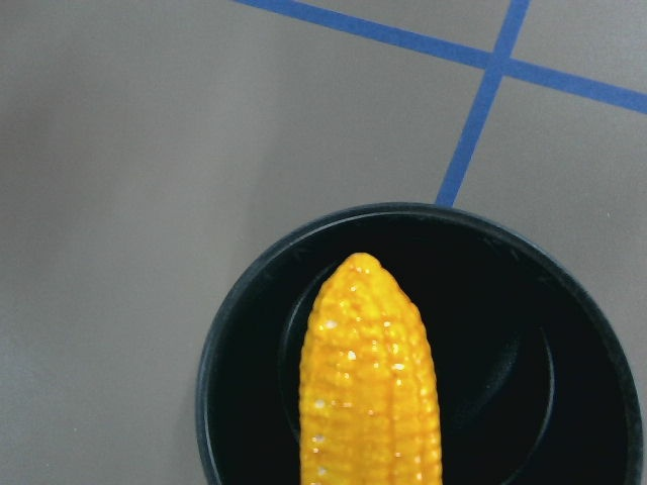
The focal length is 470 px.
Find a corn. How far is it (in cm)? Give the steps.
Position in the image: (369, 416)
Opposite edges: (301, 370), (433, 368)
Span in pixels = sqrt((433 - 301)**2 + (370 - 368)**2) = 132 px
Actual span ~ 5.3 cm
Depth = focal length * actual span / span in pixels = 470 * 5.3 / 132 = 18.9 cm
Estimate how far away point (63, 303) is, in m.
0.321
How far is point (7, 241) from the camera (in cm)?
33.3
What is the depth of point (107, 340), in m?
0.312
